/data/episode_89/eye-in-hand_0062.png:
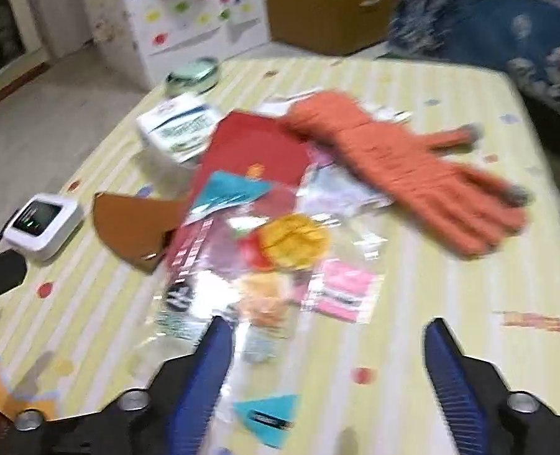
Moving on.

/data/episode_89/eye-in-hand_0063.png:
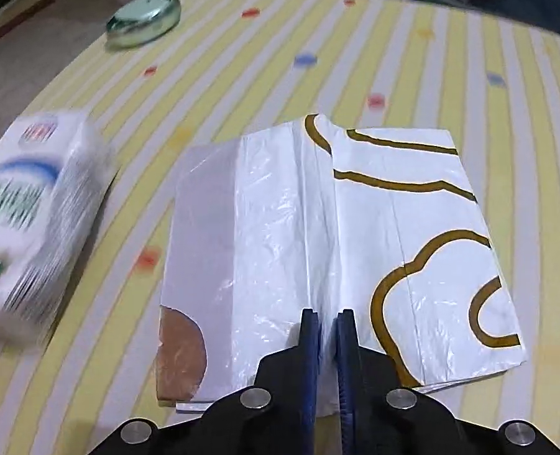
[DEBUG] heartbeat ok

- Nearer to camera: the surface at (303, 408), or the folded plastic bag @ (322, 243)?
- Comparing the surface at (303, 408) and the folded plastic bag @ (322, 243), the smaller distance from the camera belongs to the surface at (303, 408).
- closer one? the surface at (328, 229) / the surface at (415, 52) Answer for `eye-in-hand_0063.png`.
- Comparing the surface at (328, 229) and the surface at (415, 52), the smaller distance from the camera belongs to the surface at (328, 229).
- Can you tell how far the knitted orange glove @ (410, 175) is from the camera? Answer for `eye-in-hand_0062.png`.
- In camera coordinates, the knitted orange glove @ (410, 175) has a depth of 25.6 cm.
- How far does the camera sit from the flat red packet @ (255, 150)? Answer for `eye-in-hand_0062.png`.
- The depth of the flat red packet @ (255, 150) is 27.2 cm.
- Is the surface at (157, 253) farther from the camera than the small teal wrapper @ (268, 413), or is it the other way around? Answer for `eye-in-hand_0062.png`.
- Seen from the camera, of the surface at (157, 253) and the small teal wrapper @ (268, 413) the further one is the surface at (157, 253).
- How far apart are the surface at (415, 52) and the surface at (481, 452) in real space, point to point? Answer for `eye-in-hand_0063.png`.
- The distance from the surface at (415, 52) to the surface at (481, 452) is 23.2 cm.
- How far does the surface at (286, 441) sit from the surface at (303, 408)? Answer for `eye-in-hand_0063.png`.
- The vector from the surface at (303, 408) to the surface at (286, 441) has a length of 1.0 cm.
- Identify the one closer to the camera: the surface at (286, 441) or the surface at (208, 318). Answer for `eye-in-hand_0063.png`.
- The nearer to the camera, of the surface at (286, 441) and the surface at (208, 318), is the surface at (286, 441).
